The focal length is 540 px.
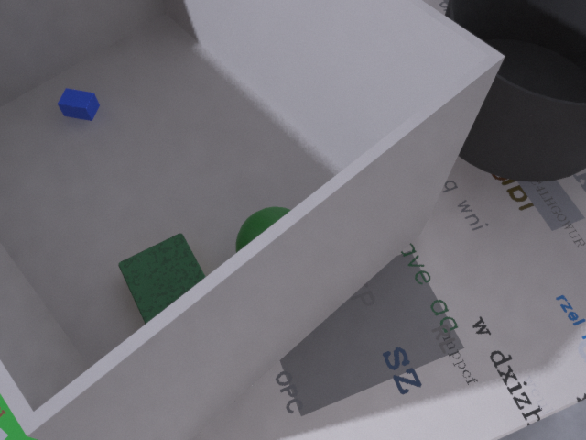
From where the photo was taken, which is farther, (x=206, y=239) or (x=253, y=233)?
(x=206, y=239)

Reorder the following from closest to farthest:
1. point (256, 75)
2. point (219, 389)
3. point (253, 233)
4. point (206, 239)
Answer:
point (219, 389)
point (253, 233)
point (206, 239)
point (256, 75)

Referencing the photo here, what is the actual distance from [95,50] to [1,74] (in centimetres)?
10.3

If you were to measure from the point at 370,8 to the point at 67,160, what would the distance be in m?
0.335

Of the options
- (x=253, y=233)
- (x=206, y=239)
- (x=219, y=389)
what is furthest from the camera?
(x=206, y=239)

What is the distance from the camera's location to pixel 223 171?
525 mm

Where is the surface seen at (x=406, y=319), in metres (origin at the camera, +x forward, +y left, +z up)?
(0.457, -0.097, -0.085)

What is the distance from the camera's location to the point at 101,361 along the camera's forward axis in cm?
22.0

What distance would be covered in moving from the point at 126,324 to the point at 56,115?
24.6cm

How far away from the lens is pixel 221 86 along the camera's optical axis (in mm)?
577

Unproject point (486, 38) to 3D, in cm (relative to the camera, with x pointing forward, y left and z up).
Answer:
(60.9, -22.0, 20.7)

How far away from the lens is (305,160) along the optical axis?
1.744 ft

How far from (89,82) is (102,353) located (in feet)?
0.987

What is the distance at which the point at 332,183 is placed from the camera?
0.262 metres

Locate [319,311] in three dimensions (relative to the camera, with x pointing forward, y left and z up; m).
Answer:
(0.417, -0.020, -0.071)

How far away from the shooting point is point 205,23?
0.564 metres

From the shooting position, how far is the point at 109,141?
1.777ft

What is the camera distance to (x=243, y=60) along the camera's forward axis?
548mm

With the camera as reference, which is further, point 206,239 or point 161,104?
point 161,104

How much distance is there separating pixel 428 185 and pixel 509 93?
0.122 m

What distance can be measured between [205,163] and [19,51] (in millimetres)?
218

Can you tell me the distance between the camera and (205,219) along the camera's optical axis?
49.9 cm

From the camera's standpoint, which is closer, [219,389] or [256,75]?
[219,389]
